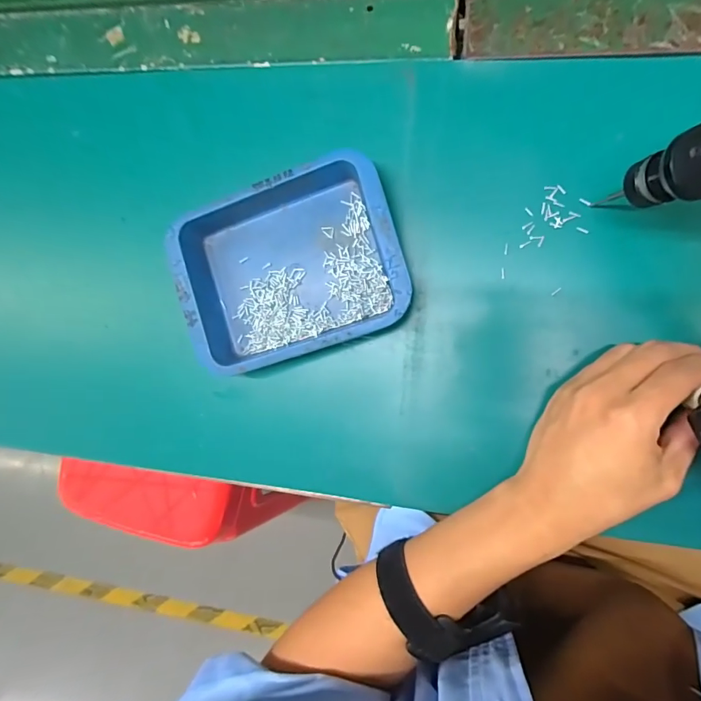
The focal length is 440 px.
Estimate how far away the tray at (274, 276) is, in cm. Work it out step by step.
Endpoints: (178, 297), (395, 227)
True size ≈ 15.9 cm
Size in the image = √((395 − 178)² + (297 − 227)²) = 228 px
Depth = focal length × true size / size in the image = 440 × 15.9 / 228 = 30.7 cm
